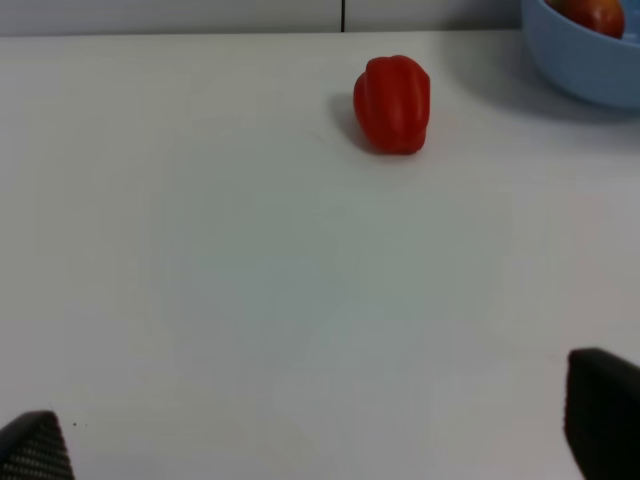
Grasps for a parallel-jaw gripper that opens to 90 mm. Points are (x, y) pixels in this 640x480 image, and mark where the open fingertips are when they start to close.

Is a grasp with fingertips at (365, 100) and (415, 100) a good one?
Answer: No

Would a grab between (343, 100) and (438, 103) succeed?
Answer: Yes

